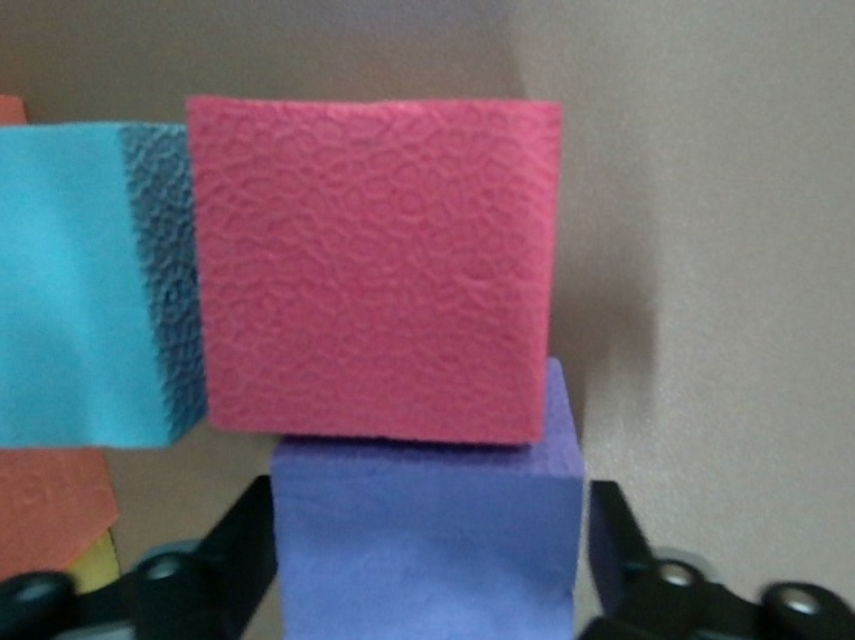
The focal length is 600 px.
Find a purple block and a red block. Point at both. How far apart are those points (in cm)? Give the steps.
Purple block: pixel (425, 535), depth ≈ 11.7 cm
Red block: pixel (370, 271), depth ≈ 9.9 cm
Offset across the image ≈ 5.1 cm
Depth offset = 11.7 - 9.9 = 1.8 cm
Straight-line distance = sqrt(offset across the image^2 + depth offset^2) = sqrt(5.1^2 + 1.8^2) = 5.4 cm
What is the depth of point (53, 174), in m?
0.097
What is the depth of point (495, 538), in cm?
11.6
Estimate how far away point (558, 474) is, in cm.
11.2
